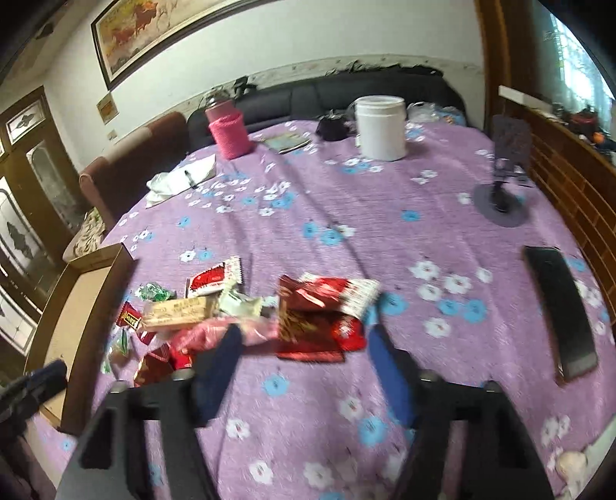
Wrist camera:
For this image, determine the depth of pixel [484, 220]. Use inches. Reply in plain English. The camera sees pixel [484, 220] at a depth of 8.9 inches.
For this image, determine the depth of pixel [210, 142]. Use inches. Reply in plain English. The camera sees pixel [210, 142] at a depth of 54.3 inches.
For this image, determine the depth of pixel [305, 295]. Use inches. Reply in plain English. The camera sees pixel [305, 295] at a depth of 7.0 inches.
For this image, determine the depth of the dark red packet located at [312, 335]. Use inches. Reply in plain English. The camera sees the dark red packet located at [312, 335] at a depth of 6.5 inches.
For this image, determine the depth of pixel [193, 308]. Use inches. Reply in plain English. The camera sees pixel [193, 308] at a depth of 8.5 inches.
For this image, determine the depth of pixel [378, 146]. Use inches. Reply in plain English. The camera sees pixel [378, 146] at a depth of 13.5 inches.
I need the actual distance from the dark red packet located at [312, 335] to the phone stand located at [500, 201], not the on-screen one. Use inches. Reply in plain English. The real-world distance between the dark red packet located at [312, 335] and the phone stand located at [500, 201] is approximately 11.8 inches.
